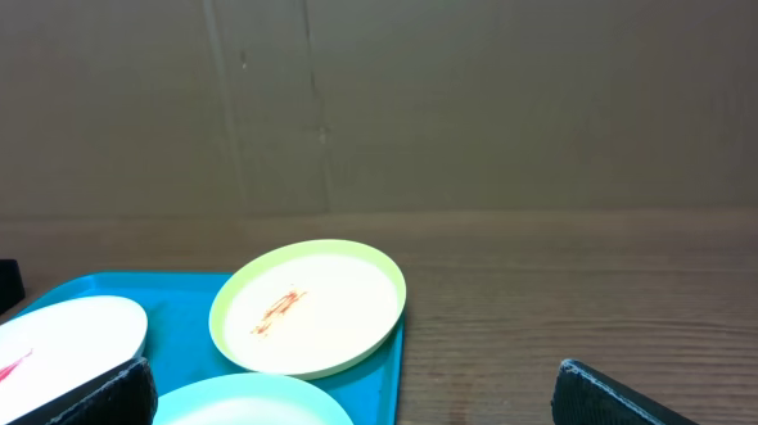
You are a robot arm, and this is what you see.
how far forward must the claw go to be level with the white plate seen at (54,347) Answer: about 24.6 cm
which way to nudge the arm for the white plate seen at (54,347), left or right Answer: left
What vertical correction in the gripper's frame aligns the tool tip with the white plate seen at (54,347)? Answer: down: 20.1 cm
